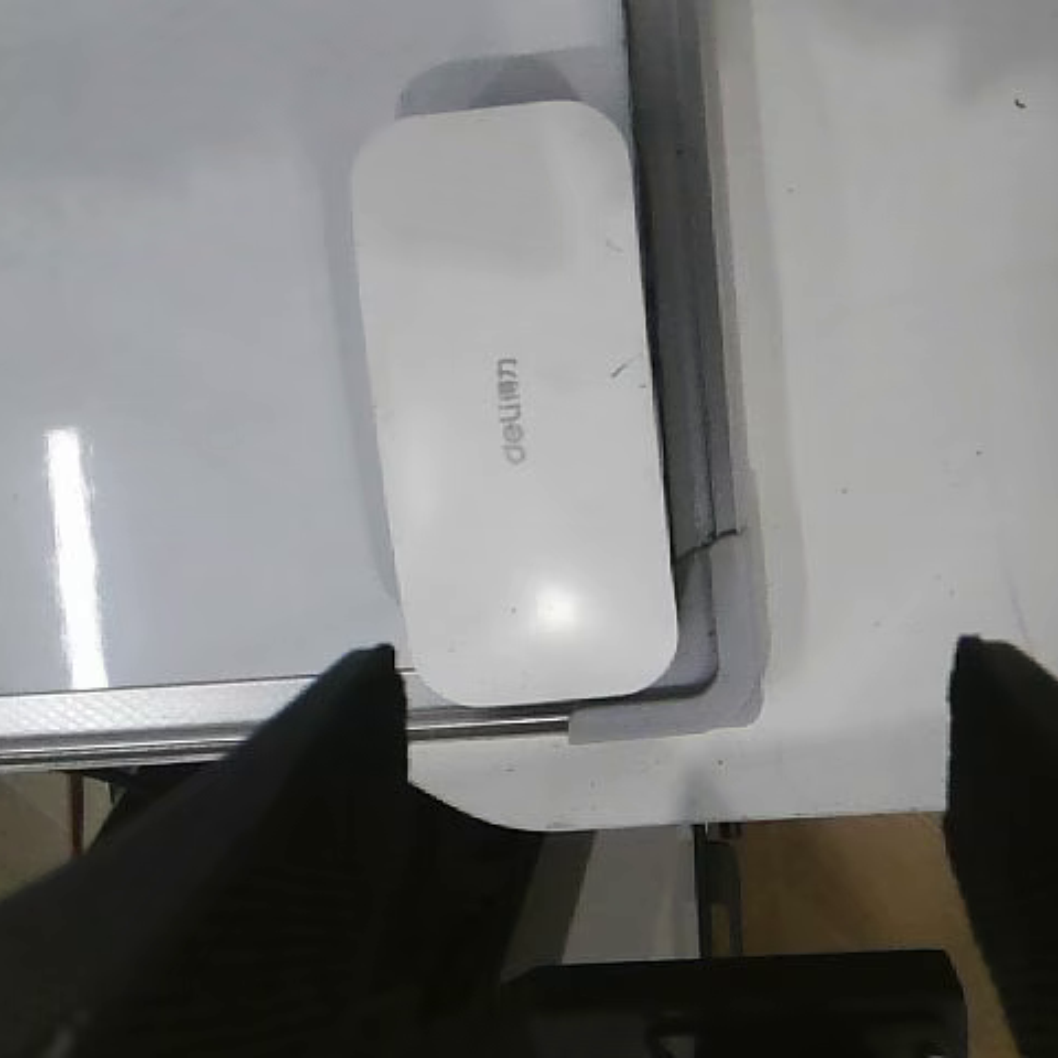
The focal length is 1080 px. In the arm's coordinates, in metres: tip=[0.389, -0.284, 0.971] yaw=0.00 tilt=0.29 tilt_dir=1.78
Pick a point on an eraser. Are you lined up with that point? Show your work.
Eraser: pixel (516, 433)
Going straight down, the gripper lands at: (695, 509)
Error right in the picture ≈ -0.038 m
Error up in the picture ≈ 0.021 m
Picture right, in the arm's axes = (cos(yaw), sin(yaw)) = (cos(0.00), sin(0.00)) = (1.000, 0.000)
Picture up, in the arm's axes = (-sin(yaw), cos(yaw)) = (0.000, 1.000)
Move = error right × picture right + error up × picture up = -0.038 × (1.000, 0.000) + 0.021 × (0.000, 1.000) = (-0.038, 0.021) m
New position = tip + move = (0.389, -0.284) + (-0.038, 0.021) = (0.351, -0.263) m
Length of the move = √((-0.038)² + 0.021²) = 0.043 m
Lined up (within 0.02 m)? 0.043 ≥ 0.02, so no
